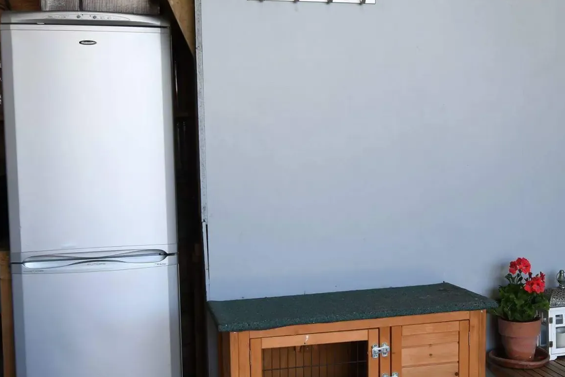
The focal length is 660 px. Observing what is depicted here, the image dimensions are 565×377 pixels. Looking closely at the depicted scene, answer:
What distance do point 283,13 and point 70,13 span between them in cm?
79

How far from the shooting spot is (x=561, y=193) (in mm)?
2789

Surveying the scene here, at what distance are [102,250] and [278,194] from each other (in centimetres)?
71

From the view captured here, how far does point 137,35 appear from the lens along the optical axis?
2565mm

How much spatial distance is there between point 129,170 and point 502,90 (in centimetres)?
152

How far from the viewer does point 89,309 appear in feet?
8.39

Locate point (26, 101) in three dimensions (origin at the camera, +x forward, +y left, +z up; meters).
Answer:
(2.50, 0.95, 0.32)

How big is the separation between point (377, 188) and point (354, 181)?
98 mm

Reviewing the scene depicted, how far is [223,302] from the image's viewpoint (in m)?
2.43

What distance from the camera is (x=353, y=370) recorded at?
2499mm

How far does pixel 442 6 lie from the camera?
2645 millimetres

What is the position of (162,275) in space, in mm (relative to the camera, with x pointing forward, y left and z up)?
(2607, 471, -340)

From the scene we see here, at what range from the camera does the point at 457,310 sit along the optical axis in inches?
88.7

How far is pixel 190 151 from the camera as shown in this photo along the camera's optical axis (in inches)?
130

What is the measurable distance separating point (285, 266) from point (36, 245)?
3.11 ft

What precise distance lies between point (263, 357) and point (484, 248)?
1013mm

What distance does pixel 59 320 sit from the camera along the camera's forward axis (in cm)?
255

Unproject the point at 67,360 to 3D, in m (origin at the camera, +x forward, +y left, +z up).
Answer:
(2.56, 0.83, -0.67)
